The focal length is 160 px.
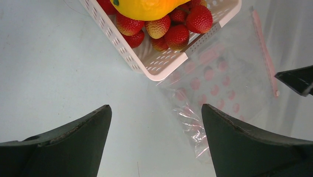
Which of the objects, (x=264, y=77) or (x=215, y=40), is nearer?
(x=215, y=40)

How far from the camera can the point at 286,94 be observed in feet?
1.61

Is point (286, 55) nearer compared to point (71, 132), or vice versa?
point (71, 132)

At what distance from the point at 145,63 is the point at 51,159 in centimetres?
22.4

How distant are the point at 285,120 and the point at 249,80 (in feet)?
0.75

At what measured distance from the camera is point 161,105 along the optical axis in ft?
1.01

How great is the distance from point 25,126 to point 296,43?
2.304 ft

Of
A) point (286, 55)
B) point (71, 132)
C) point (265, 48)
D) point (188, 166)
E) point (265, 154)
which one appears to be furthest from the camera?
point (286, 55)

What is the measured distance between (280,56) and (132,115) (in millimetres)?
467

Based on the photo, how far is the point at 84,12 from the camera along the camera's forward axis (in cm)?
23.7

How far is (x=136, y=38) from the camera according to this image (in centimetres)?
23.4

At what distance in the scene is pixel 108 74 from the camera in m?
0.26

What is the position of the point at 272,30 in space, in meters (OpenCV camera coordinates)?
(0.318, -0.162, 0.436)

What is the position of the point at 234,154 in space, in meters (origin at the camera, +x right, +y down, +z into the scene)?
(0.043, 0.037, 0.087)

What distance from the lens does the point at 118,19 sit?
7.91 inches

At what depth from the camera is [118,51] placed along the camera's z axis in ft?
0.84

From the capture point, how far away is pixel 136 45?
0.794 feet
